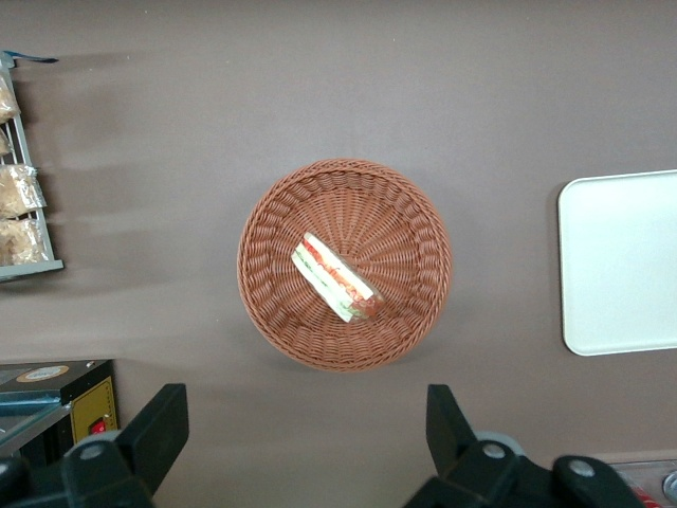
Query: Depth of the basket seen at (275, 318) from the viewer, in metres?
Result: Along the camera's viewing axis, the basket seen at (275, 318) is 0.593 m out.
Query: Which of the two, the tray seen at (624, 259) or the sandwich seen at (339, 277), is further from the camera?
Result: From the camera's viewpoint, the farther of the tray seen at (624, 259) and the sandwich seen at (339, 277) is the tray.
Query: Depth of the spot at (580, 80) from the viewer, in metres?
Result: Relative to the camera, the spot at (580, 80) sits at a depth of 0.587 m.
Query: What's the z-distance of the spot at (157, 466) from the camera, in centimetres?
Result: The spot at (157, 466) is at a depth of 12.4 cm.
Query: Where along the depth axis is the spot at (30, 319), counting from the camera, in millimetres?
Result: The range from the camera to the spot at (30, 319) is 630 mm.
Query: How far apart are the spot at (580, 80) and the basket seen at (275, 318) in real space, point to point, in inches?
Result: The vector from the spot at (580, 80) to the basket seen at (275, 318) has a length of 21.9 in.
